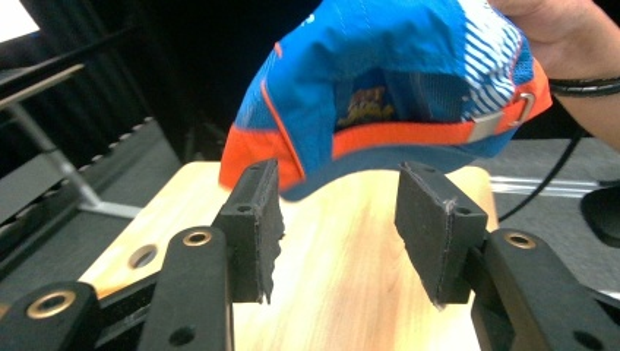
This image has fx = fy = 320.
(1) What's the distance between the spot at pixel (553, 337) and the spot at pixel (171, 38) (inches)? A rough figure will do.
Solution: 59 inches
(2) depth from camera for the cap at pixel (394, 81)
Measure in inches. A rough figure will do.
Solution: 6 inches
